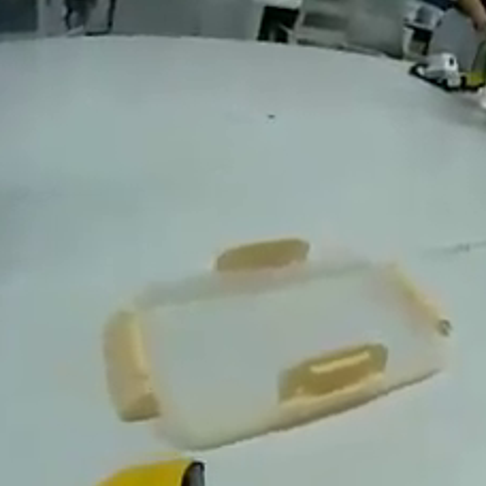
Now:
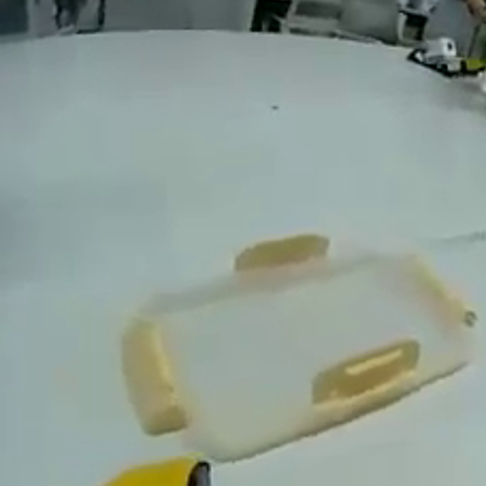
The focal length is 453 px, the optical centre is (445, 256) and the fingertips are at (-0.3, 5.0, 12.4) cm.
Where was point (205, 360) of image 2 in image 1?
[183, 354]
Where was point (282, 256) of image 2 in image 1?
[265, 259]
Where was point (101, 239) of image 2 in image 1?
[94, 235]
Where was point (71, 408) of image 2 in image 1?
[52, 392]
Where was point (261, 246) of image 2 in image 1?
[243, 247]
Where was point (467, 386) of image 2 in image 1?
[439, 392]
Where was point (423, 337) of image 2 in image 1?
[391, 342]
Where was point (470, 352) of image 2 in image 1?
[442, 360]
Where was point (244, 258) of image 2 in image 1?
[225, 259]
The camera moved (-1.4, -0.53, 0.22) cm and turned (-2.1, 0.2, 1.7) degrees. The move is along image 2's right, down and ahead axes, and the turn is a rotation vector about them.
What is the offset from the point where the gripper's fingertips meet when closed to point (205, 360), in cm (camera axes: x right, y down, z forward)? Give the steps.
Match in image 1: (183, 354)
Lens distortion: too large to triangulate
Depth by eye ~ 20.2 cm
Right of the camera ~ -12.1 cm
Down from the camera ~ 5.3 cm
Offset = (right, down, depth) - fingertips = (-12.1, 5.3, 20.2) - (-0.3, 5.0, 12.4) = (-11.8, 0.3, 7.8) cm
Between the fingers? no
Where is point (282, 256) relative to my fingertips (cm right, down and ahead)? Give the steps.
Match in image 1: (265, 259)
Lens distortion: too large to triangulate
Depth by eye ~ 25.4 cm
Right of the camera ~ -9.6 cm
Down from the camera ~ 0.0 cm
Offset = (right, down, depth) - fingertips = (-9.6, 0.0, 25.4) - (-0.3, 5.0, 12.4) = (-9.3, -5.0, 13.0) cm
Between the fingers? no
